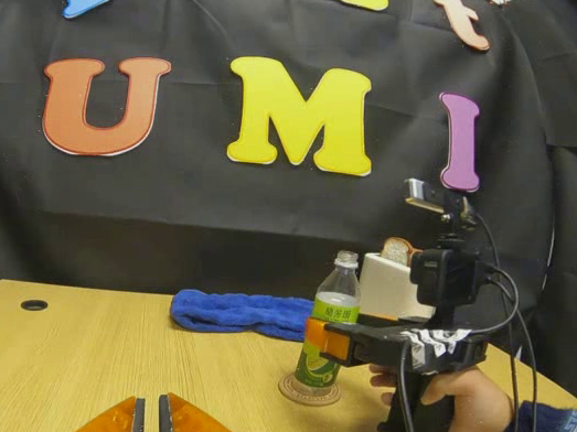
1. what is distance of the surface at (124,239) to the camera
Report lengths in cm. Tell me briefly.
From the viewpoint of this photo, the surface at (124,239) is 69.3 cm away.
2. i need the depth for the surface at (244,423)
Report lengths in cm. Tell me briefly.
The depth of the surface at (244,423) is 32.2 cm.
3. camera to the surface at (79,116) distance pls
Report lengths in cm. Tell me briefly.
The distance from the camera to the surface at (79,116) is 68.6 cm.
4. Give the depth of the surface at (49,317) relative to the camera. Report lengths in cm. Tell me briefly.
The range from the camera to the surface at (49,317) is 46.5 cm.
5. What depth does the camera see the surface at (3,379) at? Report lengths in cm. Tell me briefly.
The camera sees the surface at (3,379) at a depth of 26.2 cm.
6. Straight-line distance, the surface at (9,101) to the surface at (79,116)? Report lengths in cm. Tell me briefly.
The distance separating the surface at (9,101) and the surface at (79,116) is roughly 20.2 cm.
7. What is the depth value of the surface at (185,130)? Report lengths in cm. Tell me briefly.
From the viewpoint of this photo, the surface at (185,130) is 74.4 cm away.
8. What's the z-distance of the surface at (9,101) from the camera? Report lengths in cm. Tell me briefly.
In this image, the depth of the surface at (9,101) is roughly 62.2 cm.
